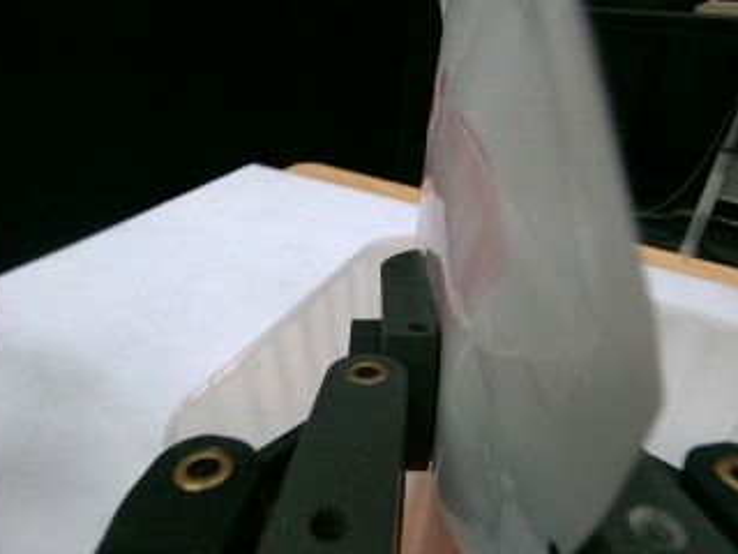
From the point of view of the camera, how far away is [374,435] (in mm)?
62

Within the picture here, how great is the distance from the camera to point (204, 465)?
61mm

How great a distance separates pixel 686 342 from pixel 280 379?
141 millimetres

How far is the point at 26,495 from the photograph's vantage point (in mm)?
218

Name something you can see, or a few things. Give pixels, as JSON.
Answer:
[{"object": "flat packet", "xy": [531, 312]}]

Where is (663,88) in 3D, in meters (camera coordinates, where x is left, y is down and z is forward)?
(-0.915, -0.585, 1.528)

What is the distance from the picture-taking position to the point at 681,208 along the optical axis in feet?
5.48

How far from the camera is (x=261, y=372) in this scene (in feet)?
0.52

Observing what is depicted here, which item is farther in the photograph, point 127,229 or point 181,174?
point 181,174

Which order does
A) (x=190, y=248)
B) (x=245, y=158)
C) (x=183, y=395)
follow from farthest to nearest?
(x=245, y=158) → (x=190, y=248) → (x=183, y=395)

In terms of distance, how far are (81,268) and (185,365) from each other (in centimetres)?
14.5

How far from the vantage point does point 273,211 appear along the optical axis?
436 mm

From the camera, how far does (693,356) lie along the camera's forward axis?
172 mm

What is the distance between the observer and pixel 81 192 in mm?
1046

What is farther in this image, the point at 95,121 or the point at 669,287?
the point at 95,121

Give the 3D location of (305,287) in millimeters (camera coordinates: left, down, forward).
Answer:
(43, 7, 340)

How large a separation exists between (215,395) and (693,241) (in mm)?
1650

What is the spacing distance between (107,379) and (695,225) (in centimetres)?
159.7
